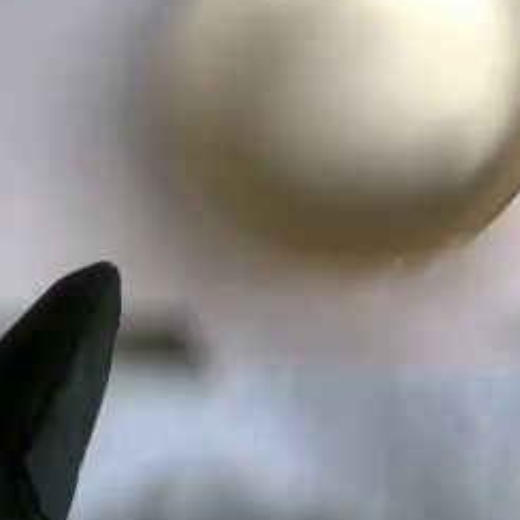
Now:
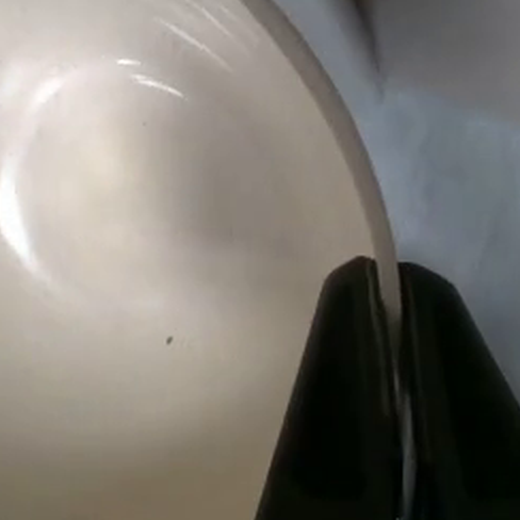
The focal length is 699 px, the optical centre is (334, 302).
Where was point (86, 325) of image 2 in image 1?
out of view
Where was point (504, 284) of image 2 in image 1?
[419, 514]
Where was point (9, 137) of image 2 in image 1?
out of view
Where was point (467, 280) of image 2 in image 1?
out of view
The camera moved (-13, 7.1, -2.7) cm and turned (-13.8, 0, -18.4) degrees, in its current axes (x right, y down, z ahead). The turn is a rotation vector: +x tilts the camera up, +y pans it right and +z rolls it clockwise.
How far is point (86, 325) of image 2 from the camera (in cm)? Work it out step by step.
Same point in image 1: out of view, so can't triangulate
Depth ≈ 19.3 cm
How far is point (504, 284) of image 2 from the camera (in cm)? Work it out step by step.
Same point in image 1: (419, 514)
Lens distortion: small
With the camera's turn undone = (419, 514) rotated by (13.8, 0, 18.4) degrees = (373, 357)
Parallax in x = 373 − 504 = -131 px
Pixels from centre = 373 − 334 = 39 px
Depth = (focal length × move right − pixels from centre × move ahead) / parallax = (699 × (-13) − 39 × (-2.7)) / (-131) = (-9087 − (-105.3)) / (-131) = -8981.7 / (-131) = 68.6 cm
